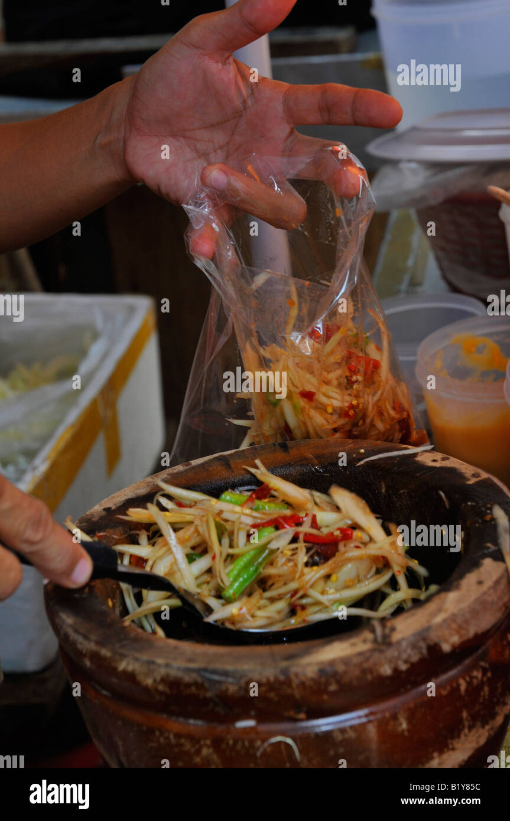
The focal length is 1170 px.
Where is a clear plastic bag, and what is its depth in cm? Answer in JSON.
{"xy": [292, 322], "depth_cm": 71.6}
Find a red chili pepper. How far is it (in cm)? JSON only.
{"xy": [282, 521], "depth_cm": 63.5}
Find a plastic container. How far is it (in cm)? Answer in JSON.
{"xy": [421, 325], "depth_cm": 93.9}
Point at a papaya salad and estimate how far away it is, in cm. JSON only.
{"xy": [270, 556], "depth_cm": 62.3}
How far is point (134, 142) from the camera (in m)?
0.798
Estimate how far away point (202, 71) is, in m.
0.765
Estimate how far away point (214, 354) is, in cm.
74.1
